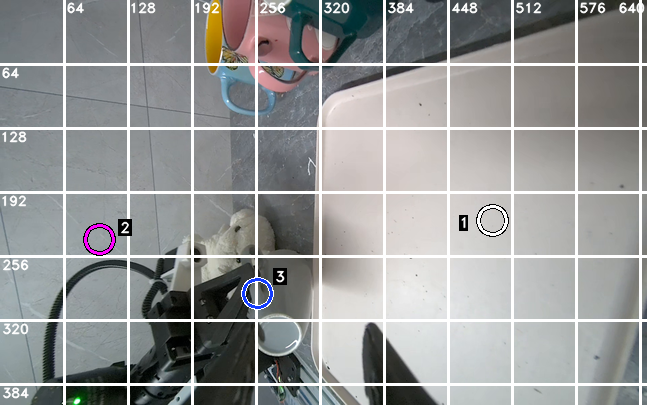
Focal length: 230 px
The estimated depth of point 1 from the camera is 17.4 cm.
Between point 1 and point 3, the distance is 21.7 cm.
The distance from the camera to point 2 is 53.7 cm.
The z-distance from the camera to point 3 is 23.4 cm.
